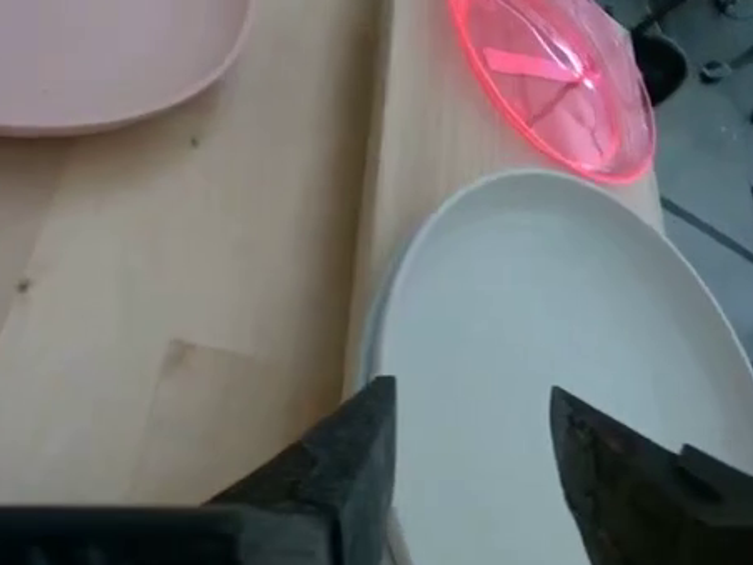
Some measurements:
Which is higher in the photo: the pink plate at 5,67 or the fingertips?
the pink plate at 5,67
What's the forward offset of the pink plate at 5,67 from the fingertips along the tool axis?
approximately 101mm
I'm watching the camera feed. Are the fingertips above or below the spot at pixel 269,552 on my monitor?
above
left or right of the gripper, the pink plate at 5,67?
left
